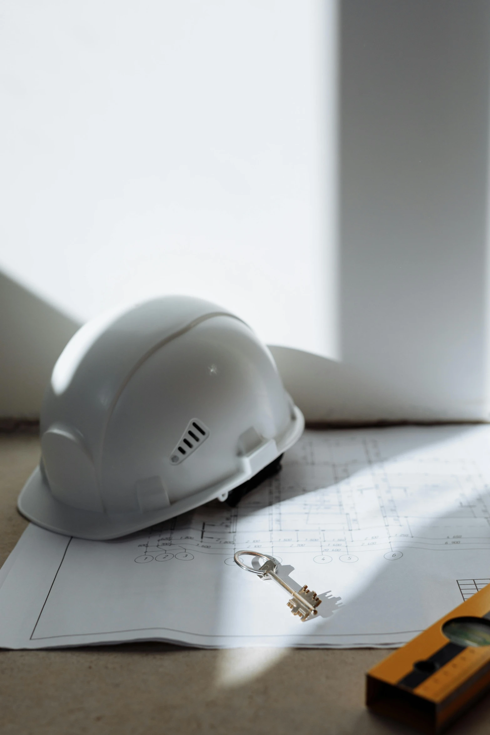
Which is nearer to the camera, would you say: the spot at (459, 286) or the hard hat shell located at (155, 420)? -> The hard hat shell located at (155, 420).
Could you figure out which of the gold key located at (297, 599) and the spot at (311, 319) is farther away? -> The spot at (311, 319).
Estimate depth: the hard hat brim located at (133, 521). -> 90.3 cm.
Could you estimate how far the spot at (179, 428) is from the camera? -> 89.7 cm.
